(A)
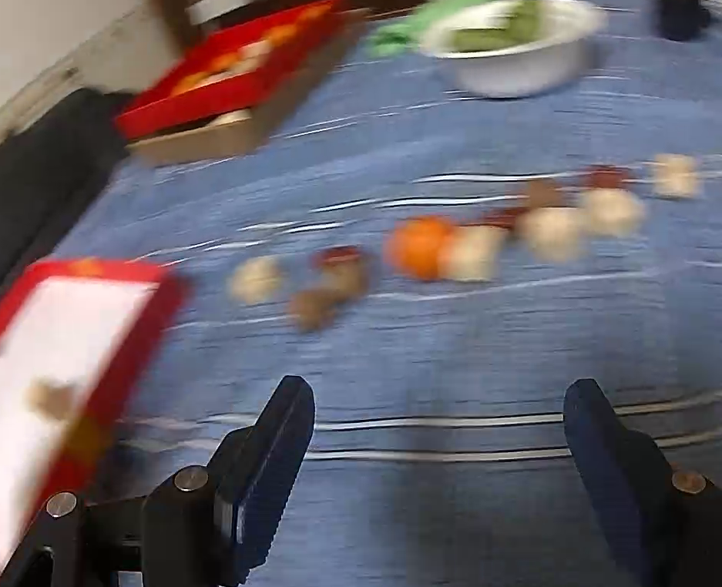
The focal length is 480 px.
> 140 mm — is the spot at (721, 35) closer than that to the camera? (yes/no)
no
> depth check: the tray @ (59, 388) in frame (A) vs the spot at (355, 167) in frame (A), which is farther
spot at (355, 167) in frame (A)
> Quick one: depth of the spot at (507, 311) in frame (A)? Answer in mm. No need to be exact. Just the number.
206
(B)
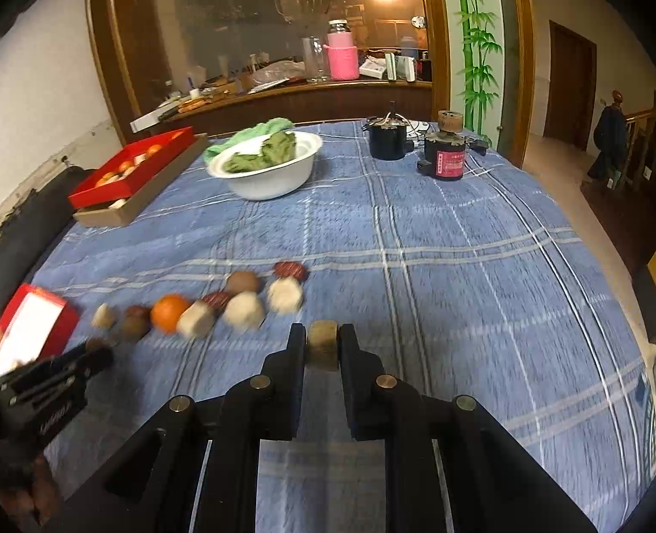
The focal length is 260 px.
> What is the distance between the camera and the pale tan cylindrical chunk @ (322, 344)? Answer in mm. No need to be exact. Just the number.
107
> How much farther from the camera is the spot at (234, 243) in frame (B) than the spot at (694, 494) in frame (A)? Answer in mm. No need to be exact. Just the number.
196
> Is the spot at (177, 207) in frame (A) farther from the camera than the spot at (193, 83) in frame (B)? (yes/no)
no
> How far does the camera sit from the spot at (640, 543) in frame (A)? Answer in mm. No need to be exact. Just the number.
59
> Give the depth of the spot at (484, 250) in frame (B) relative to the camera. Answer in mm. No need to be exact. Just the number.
213
